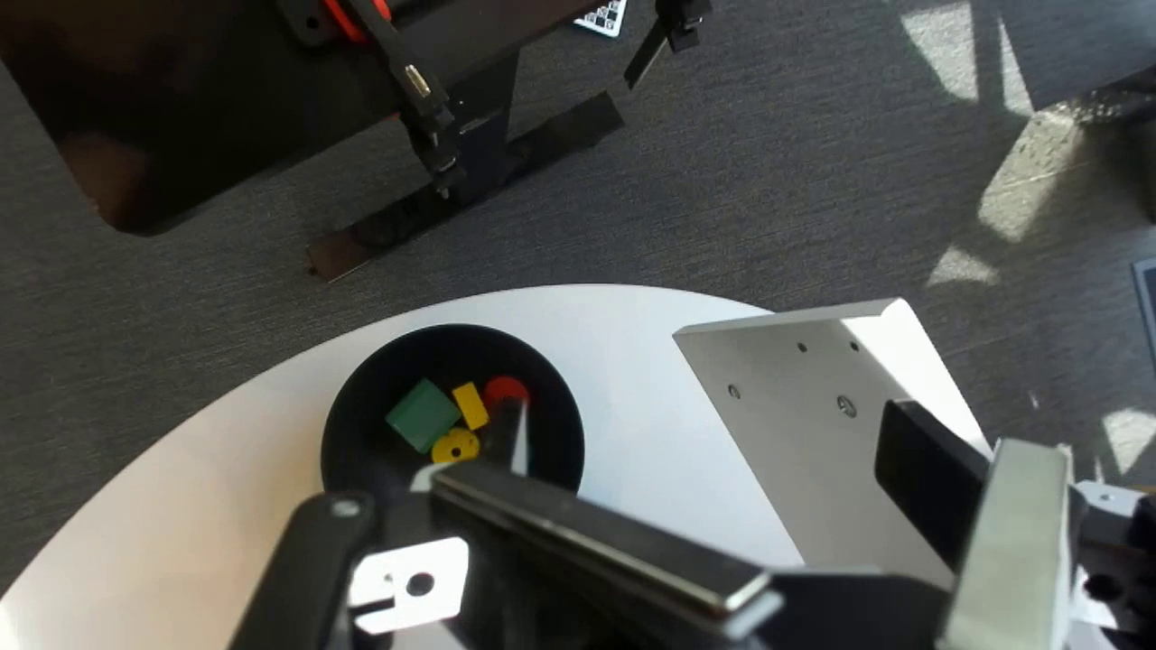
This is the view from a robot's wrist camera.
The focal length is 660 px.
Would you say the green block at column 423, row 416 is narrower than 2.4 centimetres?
no
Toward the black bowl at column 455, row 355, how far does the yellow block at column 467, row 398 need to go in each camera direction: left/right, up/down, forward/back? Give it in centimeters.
left 0.7, then up 3.1, then back 0.5
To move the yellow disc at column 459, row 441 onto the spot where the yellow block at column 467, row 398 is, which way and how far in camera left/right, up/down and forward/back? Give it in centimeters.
right 0.8, then up 3.2, then back 1.4
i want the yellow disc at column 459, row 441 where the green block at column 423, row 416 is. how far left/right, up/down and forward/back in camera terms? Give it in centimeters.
left 2.1, then up 2.0, then back 2.0
